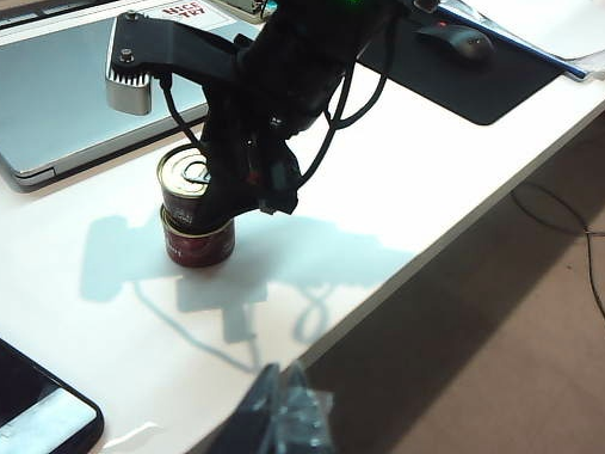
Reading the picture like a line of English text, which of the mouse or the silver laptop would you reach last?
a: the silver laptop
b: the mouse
b

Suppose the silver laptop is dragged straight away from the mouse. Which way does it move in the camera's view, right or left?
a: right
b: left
b

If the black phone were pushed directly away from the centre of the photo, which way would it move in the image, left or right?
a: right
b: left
b

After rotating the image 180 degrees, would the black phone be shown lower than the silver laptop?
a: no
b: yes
a

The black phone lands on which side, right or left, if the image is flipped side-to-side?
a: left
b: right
b

